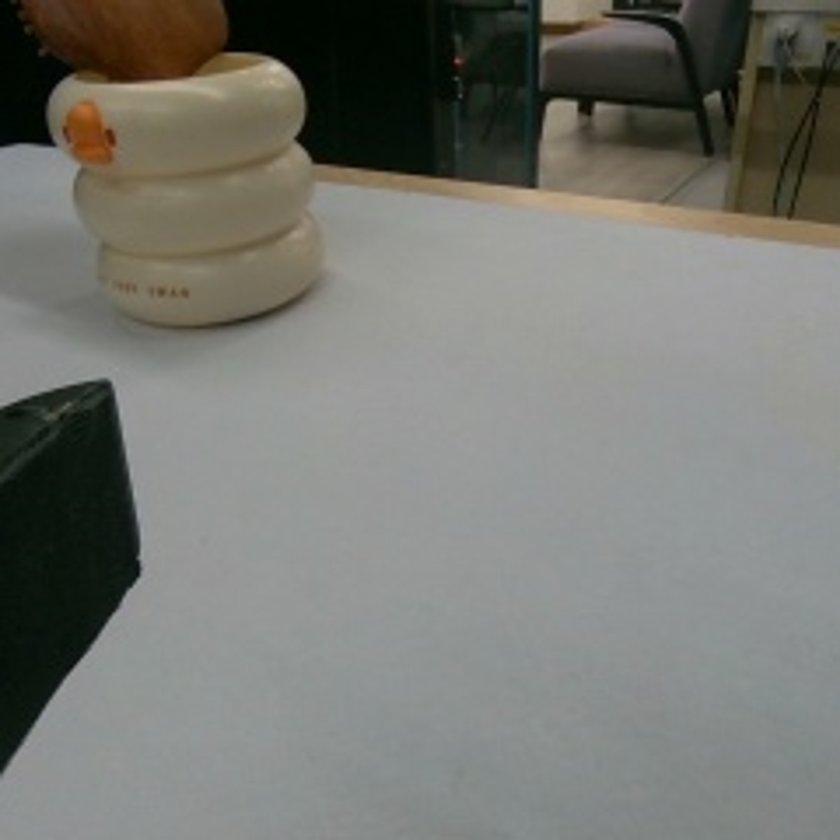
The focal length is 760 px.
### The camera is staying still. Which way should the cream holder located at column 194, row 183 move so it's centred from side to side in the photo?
Right

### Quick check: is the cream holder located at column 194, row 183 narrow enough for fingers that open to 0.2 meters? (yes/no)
Yes

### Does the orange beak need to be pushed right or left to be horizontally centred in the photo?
Right

